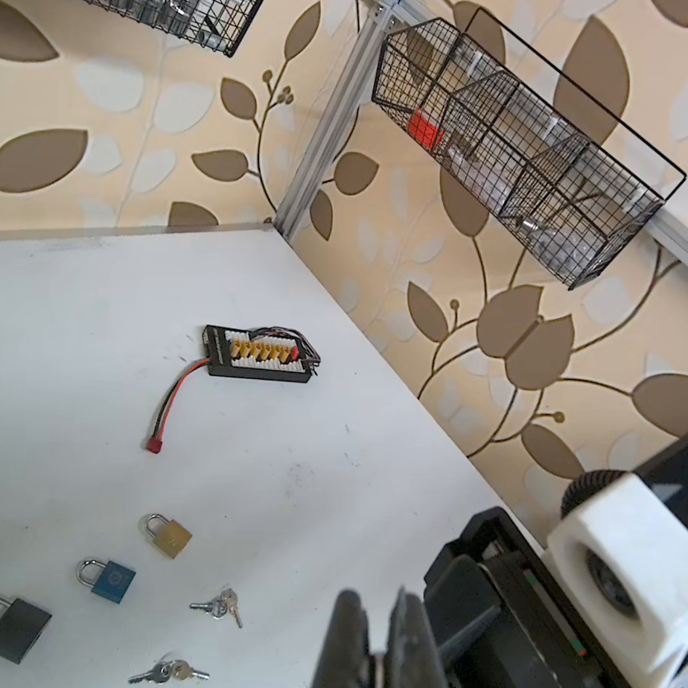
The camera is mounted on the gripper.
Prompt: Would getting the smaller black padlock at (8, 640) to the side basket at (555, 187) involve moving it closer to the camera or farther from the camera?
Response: farther

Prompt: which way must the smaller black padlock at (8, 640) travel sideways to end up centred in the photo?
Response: right

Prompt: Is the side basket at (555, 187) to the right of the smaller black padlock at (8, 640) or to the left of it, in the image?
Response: right

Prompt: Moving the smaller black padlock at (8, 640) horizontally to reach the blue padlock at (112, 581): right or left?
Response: right

